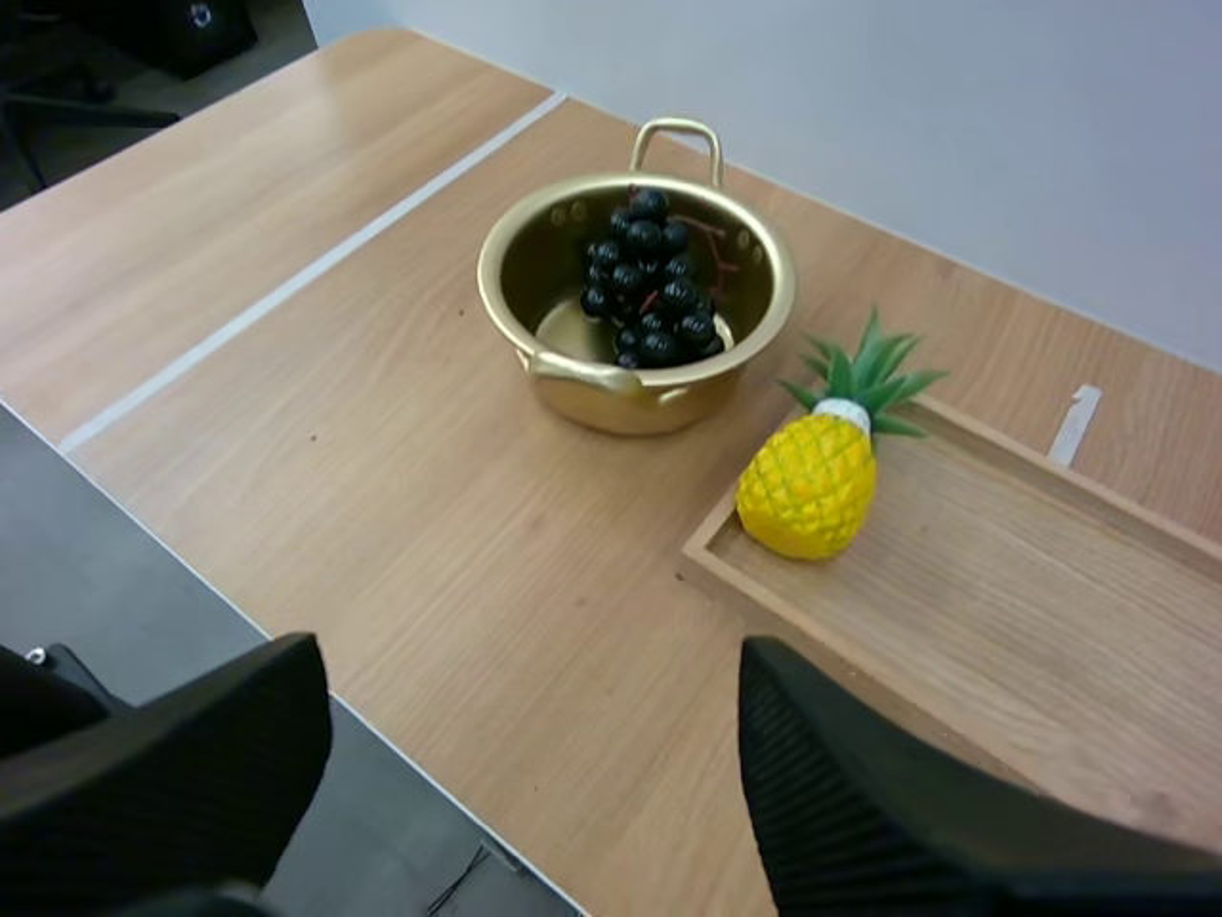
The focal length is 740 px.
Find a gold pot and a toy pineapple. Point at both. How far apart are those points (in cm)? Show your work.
Gold pot: pixel (531, 268), depth ≈ 43.1 cm
Toy pineapple: pixel (804, 497), depth ≈ 31.8 cm
Difference across the image ≈ 18.3 cm
Depth difference = 43.1 − 31.8 = 11.3 cm
Total distance = √(difference across the image² + depth difference²) = √(18.3² + 11.3²) = 21.5 cm
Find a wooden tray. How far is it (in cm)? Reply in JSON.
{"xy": [1012, 610], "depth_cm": 34.8}
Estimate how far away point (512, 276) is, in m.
0.410
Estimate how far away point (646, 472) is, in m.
0.400
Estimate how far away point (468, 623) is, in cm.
35.0
